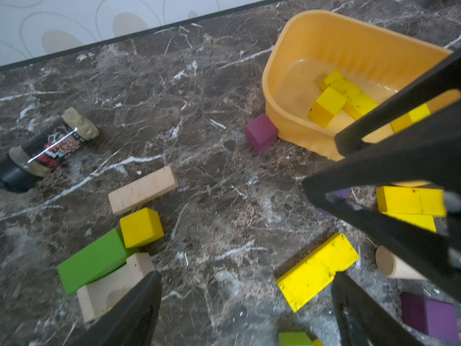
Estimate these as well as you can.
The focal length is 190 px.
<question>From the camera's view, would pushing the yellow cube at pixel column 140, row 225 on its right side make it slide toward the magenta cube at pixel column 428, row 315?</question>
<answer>no</answer>
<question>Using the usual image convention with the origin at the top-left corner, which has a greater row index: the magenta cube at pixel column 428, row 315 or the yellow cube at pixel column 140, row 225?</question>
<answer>the magenta cube</answer>
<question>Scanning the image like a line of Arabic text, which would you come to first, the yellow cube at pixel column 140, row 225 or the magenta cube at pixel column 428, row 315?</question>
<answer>the magenta cube</answer>
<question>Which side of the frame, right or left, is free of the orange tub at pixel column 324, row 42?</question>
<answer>left</answer>
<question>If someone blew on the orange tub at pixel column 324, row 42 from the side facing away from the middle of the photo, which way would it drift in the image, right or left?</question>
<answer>left</answer>
